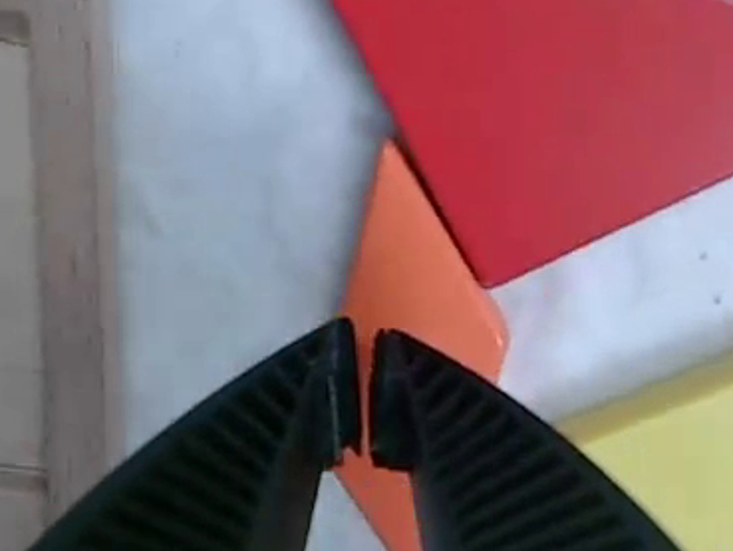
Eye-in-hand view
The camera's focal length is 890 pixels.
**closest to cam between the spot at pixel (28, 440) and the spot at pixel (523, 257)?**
The spot at pixel (523, 257)

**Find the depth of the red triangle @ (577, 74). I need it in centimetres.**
12 cm

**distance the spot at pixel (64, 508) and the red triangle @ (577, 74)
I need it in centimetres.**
11 cm

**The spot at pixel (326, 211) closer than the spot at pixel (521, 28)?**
No

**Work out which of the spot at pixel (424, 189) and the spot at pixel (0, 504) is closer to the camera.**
The spot at pixel (424, 189)

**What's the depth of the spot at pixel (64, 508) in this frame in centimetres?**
15 cm

